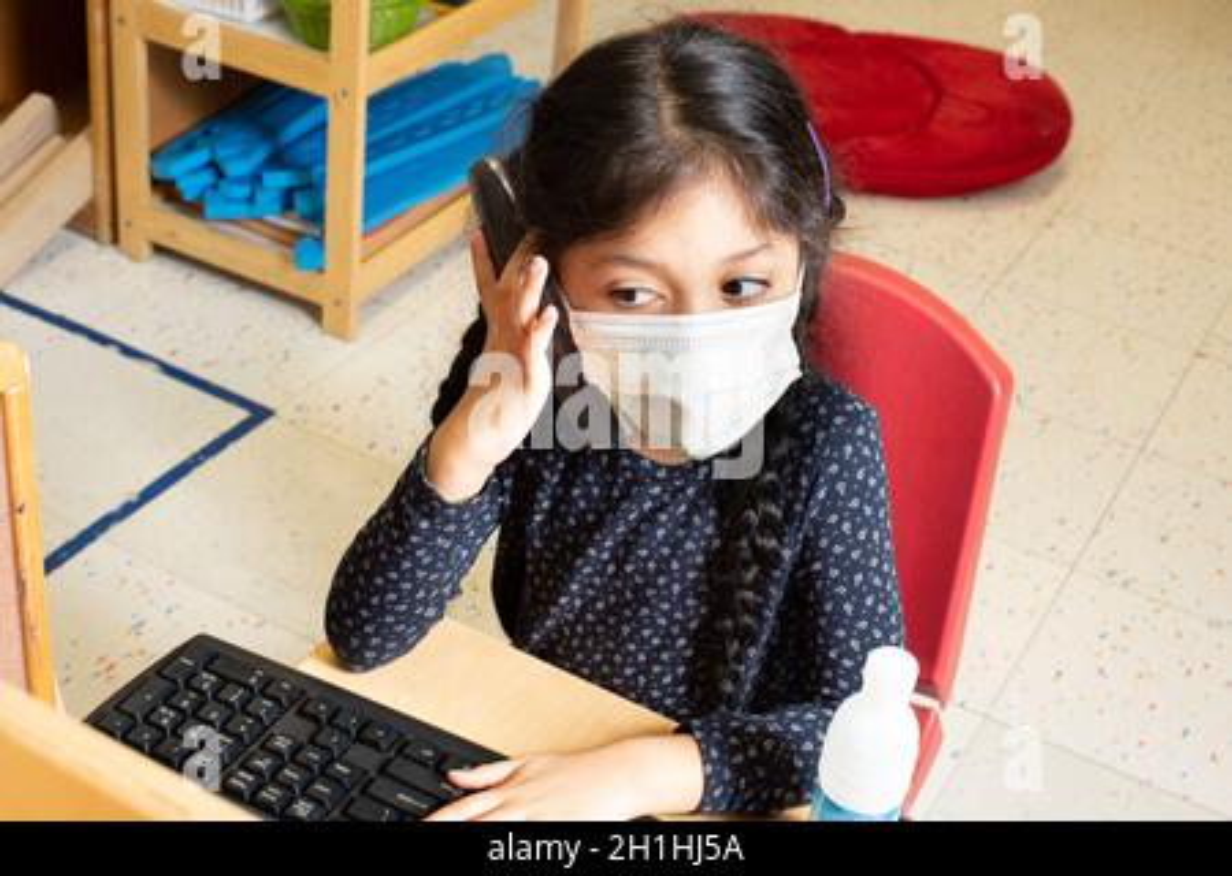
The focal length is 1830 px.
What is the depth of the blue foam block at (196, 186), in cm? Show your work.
Endpoints: (178, 194), (217, 173)
Physical size ≈ 6.8 cm
Size in the image = √((217 - 178)² + (194 - 173)²) = 44 px
Depth = focal length × physical size / size in the image = 1830 × 6.8 / 44 = 282.8 cm
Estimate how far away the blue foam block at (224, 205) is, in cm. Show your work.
Endpoints: (201, 205), (252, 205)
Physical size ≈ 7.7 cm
Size in the image = 252 - 201 = 51 px
Depth = focal length × physical size / size in the image = 1830 × 7.7 / 51 = 276.3 cm
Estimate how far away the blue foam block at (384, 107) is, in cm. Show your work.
Endpoints: (283, 163), (510, 59)
Physical size ≈ 40.4 cm
Size in the image = √((510 - 283)² + (163 - 59)²) = 250 px
Depth = focal length × physical size / size in the image = 1830 × 40.4 / 250 = 295.7 cm
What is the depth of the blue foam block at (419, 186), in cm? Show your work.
Endpoints: (292, 254), (518, 126)
Physical size ≈ 39.8 cm
Size in the image = √((518 - 292)² + (254 - 126)²) = 260 px
Depth = focal length × physical size / size in the image = 1830 × 39.8 / 260 = 280.1 cm
